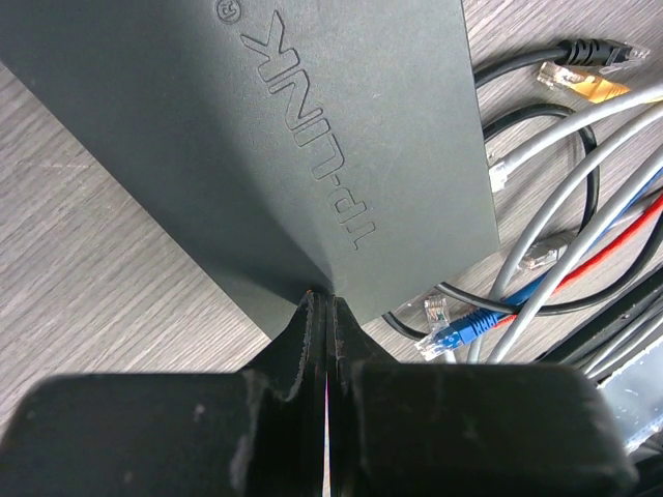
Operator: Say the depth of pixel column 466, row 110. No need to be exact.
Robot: 5 inches.
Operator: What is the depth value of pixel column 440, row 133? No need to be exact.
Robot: 5 inches.
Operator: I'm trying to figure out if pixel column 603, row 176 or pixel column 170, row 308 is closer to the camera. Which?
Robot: Pixel column 170, row 308.
